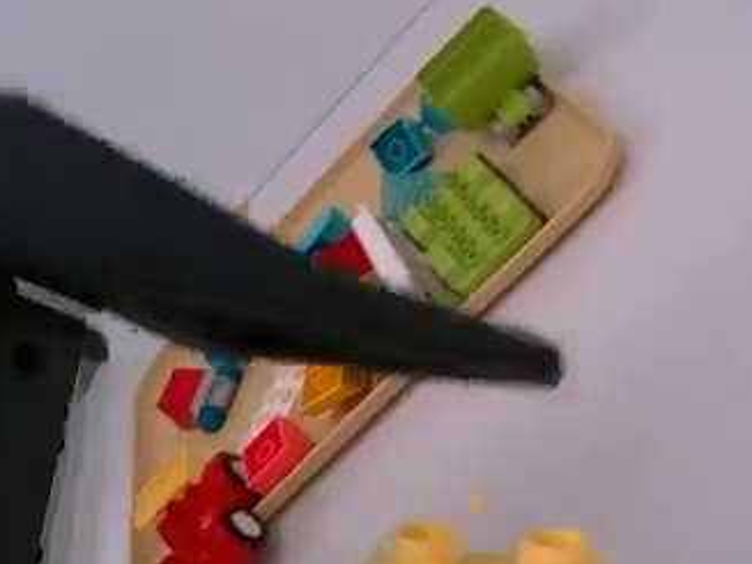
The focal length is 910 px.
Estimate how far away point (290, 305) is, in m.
0.111
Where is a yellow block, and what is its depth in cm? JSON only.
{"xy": [185, 463], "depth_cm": 55.0}
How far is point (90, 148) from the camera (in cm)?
10.8
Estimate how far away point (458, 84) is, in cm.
52.0
